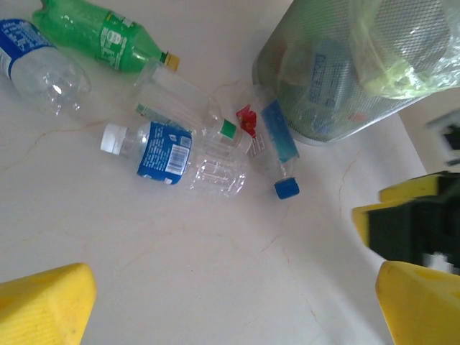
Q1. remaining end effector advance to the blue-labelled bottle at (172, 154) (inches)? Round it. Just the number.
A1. 8

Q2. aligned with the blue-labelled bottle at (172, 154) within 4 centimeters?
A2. no

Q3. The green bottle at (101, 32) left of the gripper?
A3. yes

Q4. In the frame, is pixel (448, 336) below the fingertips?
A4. yes

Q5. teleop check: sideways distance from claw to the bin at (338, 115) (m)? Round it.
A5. right: 0.15

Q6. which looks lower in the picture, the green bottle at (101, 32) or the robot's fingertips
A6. the robot's fingertips

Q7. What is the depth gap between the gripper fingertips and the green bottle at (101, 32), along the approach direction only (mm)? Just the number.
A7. 280

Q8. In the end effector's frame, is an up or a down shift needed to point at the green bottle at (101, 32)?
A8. up

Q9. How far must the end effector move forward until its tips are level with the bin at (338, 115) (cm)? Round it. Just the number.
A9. 33

